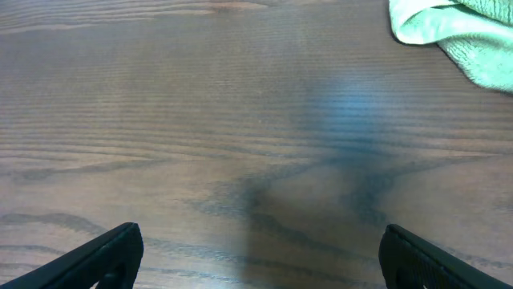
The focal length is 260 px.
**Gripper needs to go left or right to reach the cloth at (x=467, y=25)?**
right

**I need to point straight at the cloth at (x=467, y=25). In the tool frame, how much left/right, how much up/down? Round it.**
19 cm right, then 7 cm up

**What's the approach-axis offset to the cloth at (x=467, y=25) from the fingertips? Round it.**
19 cm

